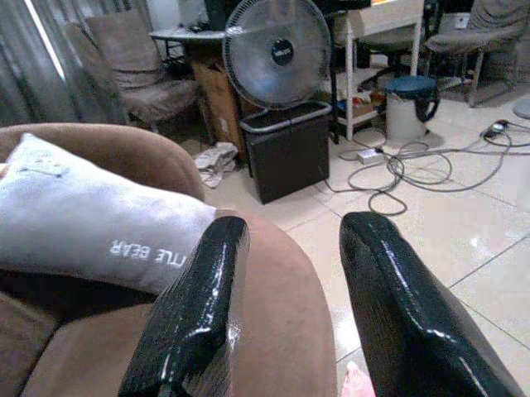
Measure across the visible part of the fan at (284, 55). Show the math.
True span ≈ 44.4 cm
Edges: (223, 55), (330, 55)
Span in the image = 330 - 223 = 107 px
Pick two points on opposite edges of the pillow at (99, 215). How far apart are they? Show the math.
True span ≈ 20.4 cm
Edges: (76, 276), (116, 174)
Span in the image = √((116 - 76)² + (276 - 174)²) = 110 px
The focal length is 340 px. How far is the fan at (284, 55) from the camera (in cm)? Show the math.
Distance from the camera = focal length × true span / span in the image = 340 × 44.4 / 107 = 141.1 cm
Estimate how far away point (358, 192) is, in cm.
148.8
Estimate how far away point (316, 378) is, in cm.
49.8
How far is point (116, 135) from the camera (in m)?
0.778
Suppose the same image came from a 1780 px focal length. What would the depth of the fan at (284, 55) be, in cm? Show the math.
Distance from the camera = focal length × true span / span in the image = 1780 × 44.4 / 107 = 738.6 cm
